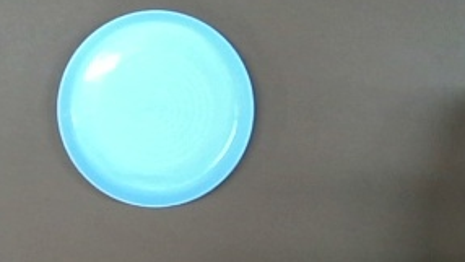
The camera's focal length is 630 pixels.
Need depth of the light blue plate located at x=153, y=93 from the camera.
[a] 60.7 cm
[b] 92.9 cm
[a] 60.7 cm
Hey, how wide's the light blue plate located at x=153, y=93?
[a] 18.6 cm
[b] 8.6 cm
[a] 18.6 cm
